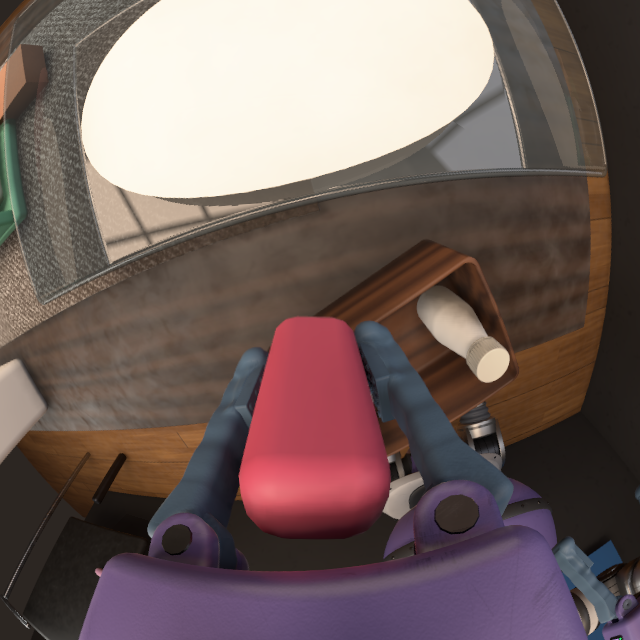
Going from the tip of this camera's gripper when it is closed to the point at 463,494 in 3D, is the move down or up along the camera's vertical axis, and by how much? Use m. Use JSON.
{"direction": "down", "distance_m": 0.016}

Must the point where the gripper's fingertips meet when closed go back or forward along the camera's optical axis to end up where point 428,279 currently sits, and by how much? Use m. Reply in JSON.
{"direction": "forward", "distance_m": 0.064}

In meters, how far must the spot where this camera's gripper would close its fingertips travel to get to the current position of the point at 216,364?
0.242

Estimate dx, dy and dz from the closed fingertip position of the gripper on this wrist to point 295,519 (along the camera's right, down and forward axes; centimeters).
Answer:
(-0.3, 2.0, -8.6)

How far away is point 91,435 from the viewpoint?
149.6cm

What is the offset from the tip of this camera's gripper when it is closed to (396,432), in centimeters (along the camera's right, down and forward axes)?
(8.3, 9.9, 14.6)

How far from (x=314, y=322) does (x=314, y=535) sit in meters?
0.078

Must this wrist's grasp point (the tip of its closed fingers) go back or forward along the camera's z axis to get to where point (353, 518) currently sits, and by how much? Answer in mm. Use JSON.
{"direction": "back", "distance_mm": 85}

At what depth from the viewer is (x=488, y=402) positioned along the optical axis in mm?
1315

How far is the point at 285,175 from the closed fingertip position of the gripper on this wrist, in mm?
164

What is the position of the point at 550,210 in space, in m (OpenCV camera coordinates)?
(0.284, -0.135, 0.254)

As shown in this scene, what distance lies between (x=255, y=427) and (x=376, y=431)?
0.029 meters

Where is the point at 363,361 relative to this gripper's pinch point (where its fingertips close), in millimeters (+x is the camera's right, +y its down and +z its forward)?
(20, -3, -16)

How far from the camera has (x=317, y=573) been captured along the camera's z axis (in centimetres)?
3.3

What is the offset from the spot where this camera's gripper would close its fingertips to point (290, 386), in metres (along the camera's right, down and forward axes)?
(-0.006, -0.003, -0.060)

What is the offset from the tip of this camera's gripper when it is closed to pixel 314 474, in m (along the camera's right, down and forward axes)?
(0.001, 0.010, -0.084)

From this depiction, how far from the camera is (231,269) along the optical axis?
0.291m

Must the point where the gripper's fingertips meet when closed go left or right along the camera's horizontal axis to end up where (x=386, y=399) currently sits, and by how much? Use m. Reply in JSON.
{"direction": "right", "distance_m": 0.025}

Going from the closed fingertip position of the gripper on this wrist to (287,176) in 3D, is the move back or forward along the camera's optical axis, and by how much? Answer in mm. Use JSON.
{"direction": "forward", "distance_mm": 81}

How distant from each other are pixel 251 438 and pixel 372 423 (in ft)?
0.095
